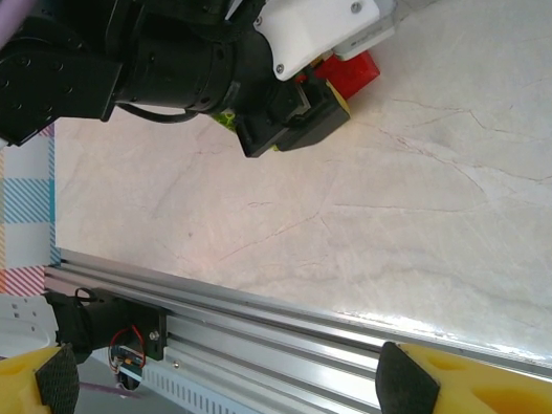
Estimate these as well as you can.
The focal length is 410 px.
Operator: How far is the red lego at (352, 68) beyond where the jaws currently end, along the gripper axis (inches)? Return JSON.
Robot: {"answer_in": 11}
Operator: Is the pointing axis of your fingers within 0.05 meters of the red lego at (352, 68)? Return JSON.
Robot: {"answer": false}
